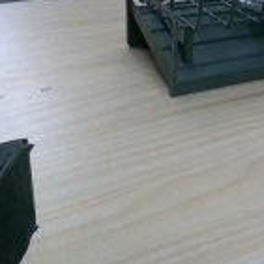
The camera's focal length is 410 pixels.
Find the distance between the surface at column 158, row 66 and the camera.
Answer: 348 mm
Any idea how far the surface at column 186, row 171 is from the surface at column 154, row 188?
Answer: 24 mm
For this image, is the camera closer to the surface at column 186, row 171 or not, when compared with the surface at column 248, row 227?
Answer: no
For this photo, is the surface at column 154, row 188 or the surface at column 186, row 109 closer to the camera?
Answer: the surface at column 154, row 188
which of the surface at column 144, row 186 and the surface at column 152, row 261 does the camera see from farther away
Answer: the surface at column 144, row 186
Can you measure the surface at column 158, row 66 to the surface at column 144, row 186?
Answer: 148 mm
